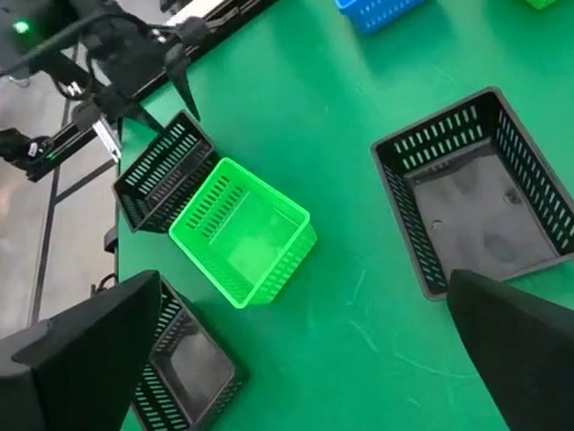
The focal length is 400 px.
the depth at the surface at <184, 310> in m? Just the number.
0.46
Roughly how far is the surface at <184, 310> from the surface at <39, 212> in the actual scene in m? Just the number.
2.55
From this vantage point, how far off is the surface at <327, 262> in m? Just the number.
0.41
